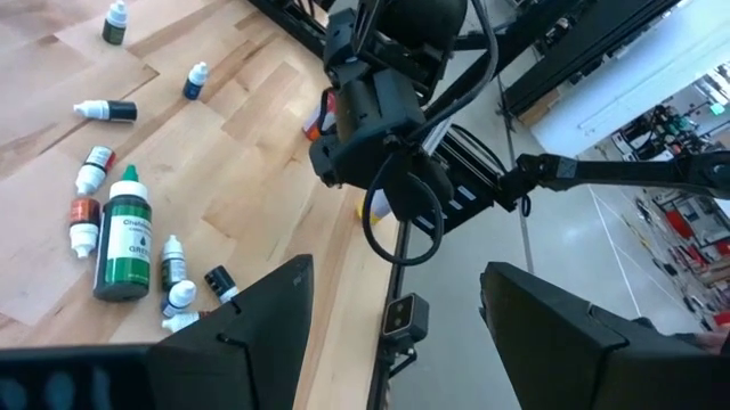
**Question:** does the gripper need to shift left to line up with the green bottle at [126, 238]
**Answer:** Yes.

**Question:** By how much should the gripper move forward to bring its tips level with the green bottle at [126, 238]? Use cm.
**Answer:** Roughly 15.5 cm.

